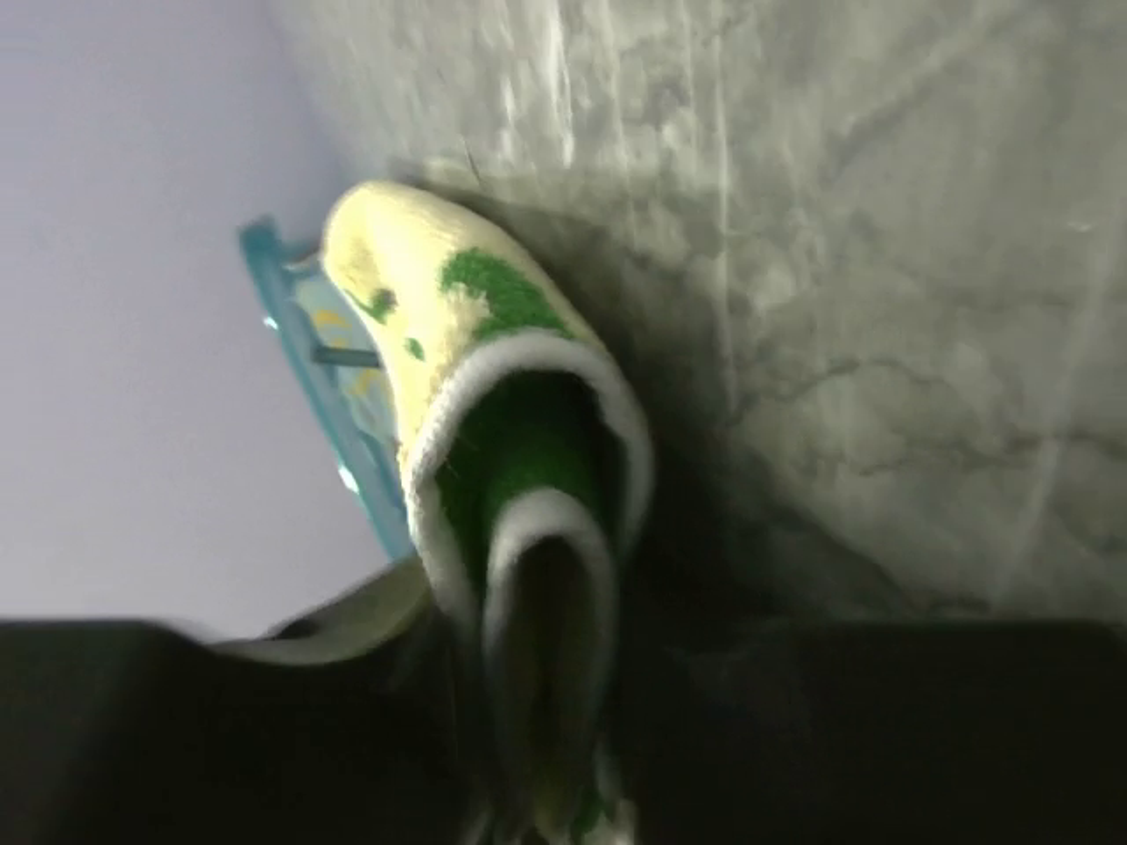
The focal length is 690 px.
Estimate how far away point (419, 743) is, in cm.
6.3
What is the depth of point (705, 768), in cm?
3.7
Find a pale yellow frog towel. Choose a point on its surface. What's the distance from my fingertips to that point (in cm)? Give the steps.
Where the fingertips would meet: pixel (552, 505), depth ≈ 14.9 cm
Pale yellow frog towel: pixel (525, 458), depth ≈ 8.7 cm
Forward = object depth − fingertip depth = 8.7 − 14.9 = -6.2 cm
Right of the fingertips ≈ -0.1 cm
Down from the fingertips ≈ -1.4 cm
Straight-line distance = √(forward² + right² + down²) = √((-6.2)² + (-0.1)² + (-1.4)²) = 6.4 cm
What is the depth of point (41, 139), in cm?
56.6
